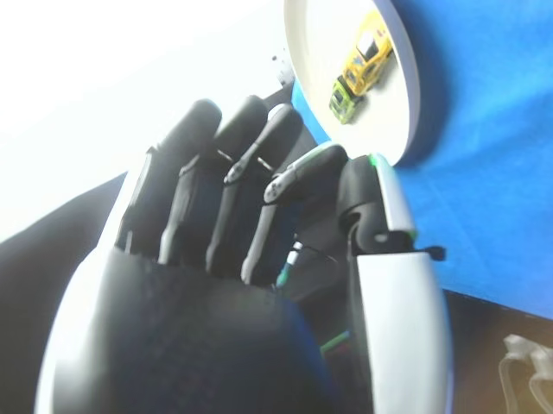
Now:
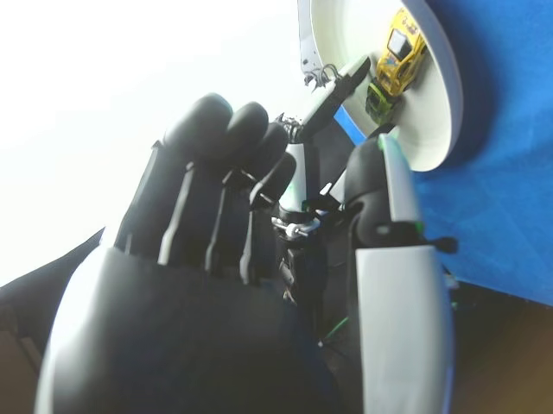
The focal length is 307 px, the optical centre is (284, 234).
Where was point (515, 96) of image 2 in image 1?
[464, 101]
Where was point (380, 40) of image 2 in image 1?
[349, 40]
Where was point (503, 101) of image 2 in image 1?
[454, 105]
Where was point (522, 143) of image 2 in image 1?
[468, 145]
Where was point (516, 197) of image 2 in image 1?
[461, 195]
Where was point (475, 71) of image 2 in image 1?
[432, 75]
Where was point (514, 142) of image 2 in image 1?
[462, 144]
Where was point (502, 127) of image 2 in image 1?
[453, 129]
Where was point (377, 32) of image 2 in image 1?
[346, 32]
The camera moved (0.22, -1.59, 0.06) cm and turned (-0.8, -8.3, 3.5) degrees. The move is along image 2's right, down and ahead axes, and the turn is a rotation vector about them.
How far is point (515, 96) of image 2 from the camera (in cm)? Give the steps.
Match in image 1: (464, 101)
Lens distortion: too large to triangulate
Depth: about 16.7 cm
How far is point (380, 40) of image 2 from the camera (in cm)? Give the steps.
Match in image 1: (349, 40)
Lens distortion: too large to triangulate
Depth: about 23.7 cm
